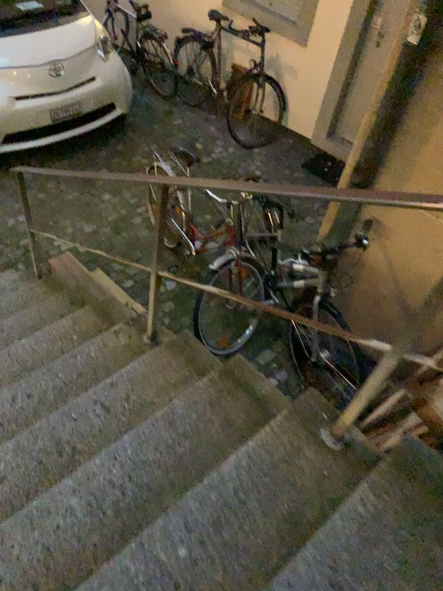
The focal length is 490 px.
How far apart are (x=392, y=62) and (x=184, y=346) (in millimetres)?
1586

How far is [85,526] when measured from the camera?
56.0 inches

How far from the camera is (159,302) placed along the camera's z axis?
10.5ft

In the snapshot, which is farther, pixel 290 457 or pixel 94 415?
pixel 94 415

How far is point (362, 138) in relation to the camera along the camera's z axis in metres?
2.38

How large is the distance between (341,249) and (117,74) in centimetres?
315

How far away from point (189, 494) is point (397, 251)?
1832 mm

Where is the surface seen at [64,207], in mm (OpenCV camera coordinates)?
(-1298, -678, 4043)

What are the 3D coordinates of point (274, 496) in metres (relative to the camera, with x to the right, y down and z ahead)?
(0.15, 0.59, 1.38)

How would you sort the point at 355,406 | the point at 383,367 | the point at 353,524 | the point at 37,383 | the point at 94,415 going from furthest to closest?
the point at 37,383 > the point at 94,415 > the point at 355,406 > the point at 383,367 > the point at 353,524

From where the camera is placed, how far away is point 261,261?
3.37 meters

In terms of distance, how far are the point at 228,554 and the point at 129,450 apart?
0.48 meters

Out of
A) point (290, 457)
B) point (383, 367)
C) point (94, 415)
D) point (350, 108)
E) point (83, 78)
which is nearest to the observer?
point (383, 367)

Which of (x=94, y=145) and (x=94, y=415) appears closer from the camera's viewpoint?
(x=94, y=415)

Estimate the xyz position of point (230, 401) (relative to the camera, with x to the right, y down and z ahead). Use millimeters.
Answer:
(37, 408, 1765)

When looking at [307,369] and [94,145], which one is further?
[94,145]

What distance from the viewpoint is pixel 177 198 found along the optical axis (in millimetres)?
3695

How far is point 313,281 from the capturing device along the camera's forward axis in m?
3.11

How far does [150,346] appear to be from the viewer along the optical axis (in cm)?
224

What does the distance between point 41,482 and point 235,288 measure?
1.77 metres

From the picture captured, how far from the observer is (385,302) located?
2.88m

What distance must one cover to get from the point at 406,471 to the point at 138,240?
3.00 metres

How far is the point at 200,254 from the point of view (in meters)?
3.71
